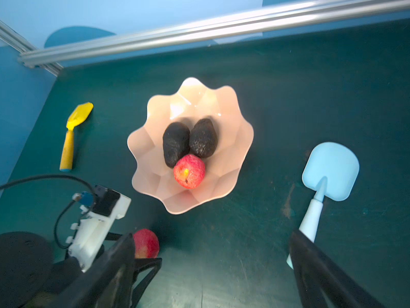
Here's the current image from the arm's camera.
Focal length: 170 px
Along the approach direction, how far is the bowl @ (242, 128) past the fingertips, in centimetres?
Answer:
Close to 24.5 centimetres.
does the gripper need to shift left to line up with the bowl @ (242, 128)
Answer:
nope
